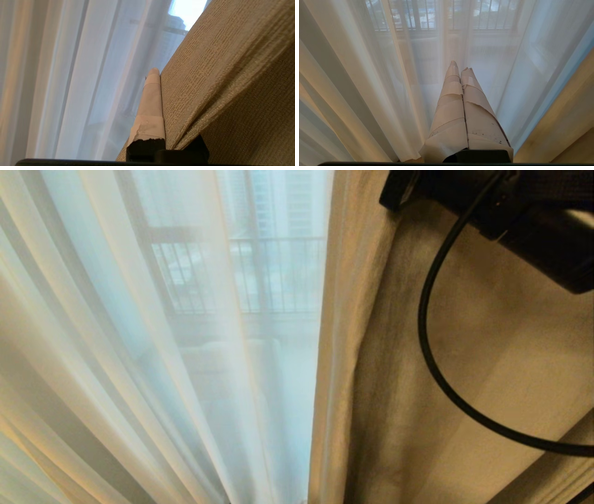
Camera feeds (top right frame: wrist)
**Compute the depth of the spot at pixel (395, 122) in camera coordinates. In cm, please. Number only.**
87.3

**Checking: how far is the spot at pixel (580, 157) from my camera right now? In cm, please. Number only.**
69.6

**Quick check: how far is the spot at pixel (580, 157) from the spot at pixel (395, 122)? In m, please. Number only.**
0.951

